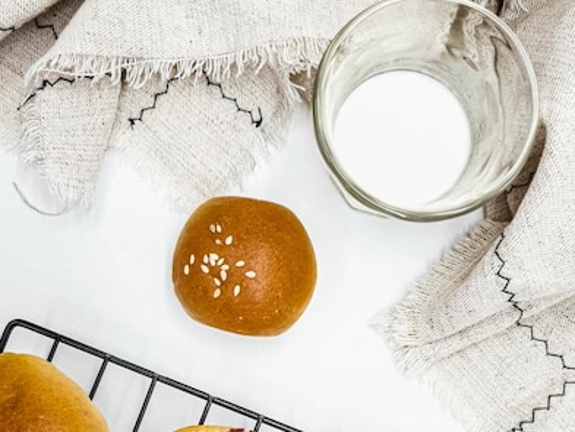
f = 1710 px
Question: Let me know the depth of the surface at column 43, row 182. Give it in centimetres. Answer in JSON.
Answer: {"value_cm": 70.3}

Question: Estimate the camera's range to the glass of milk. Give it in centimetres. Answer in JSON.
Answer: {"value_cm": 68.8}

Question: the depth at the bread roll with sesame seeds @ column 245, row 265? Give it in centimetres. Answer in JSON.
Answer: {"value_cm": 66.5}

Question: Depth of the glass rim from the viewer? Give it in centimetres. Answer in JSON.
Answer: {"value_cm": 66.3}

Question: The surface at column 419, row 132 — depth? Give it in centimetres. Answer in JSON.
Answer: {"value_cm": 68.3}

